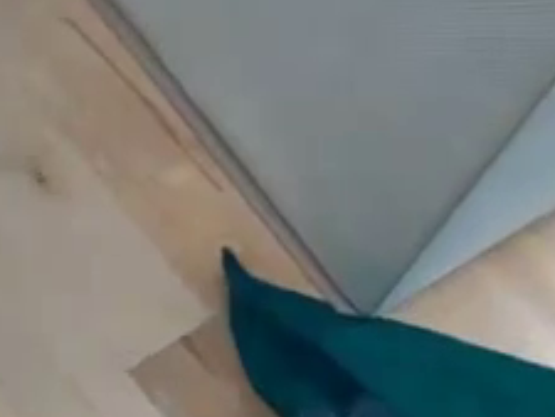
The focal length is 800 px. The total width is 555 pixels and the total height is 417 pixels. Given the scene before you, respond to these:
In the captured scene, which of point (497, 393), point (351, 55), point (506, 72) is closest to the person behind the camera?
point (506, 72)

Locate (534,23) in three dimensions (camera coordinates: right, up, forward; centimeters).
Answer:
(6.6, 4.7, 21.3)

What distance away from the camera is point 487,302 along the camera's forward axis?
0.370 metres

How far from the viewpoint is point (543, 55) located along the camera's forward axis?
215mm

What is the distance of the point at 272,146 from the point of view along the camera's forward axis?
1.104 ft

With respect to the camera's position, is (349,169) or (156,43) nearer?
(349,169)

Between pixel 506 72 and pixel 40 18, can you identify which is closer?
pixel 506 72

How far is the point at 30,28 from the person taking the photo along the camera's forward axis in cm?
38.2

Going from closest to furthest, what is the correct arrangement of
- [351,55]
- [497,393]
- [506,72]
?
[506,72], [351,55], [497,393]

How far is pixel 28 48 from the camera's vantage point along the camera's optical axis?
0.374 metres

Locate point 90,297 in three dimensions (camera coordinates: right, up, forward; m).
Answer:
(-0.072, -0.035, 0.305)

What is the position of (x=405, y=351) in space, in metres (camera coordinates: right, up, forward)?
(0.053, -0.060, 0.328)

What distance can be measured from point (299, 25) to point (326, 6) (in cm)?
1.9

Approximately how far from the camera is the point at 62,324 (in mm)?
294

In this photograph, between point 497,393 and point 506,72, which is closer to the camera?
point 506,72

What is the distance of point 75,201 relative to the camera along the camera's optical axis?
330 mm

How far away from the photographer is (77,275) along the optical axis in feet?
1.014

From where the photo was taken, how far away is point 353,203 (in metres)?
0.306

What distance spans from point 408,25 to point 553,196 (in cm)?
15.7

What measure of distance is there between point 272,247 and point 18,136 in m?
0.117

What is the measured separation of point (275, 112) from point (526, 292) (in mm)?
154

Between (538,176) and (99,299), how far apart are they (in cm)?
17.5
